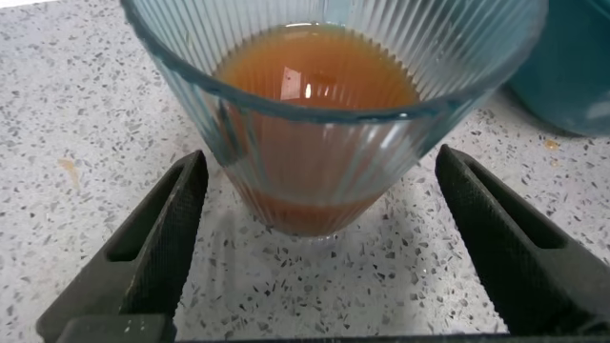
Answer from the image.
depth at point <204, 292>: 13.2 centimeters.
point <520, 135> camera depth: 17.3 centimeters.
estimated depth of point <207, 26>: 9.8 centimeters.
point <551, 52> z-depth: 13.3 centimeters.
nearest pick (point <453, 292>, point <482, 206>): Point <482, 206>.
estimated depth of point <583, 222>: 15.2 centimeters.
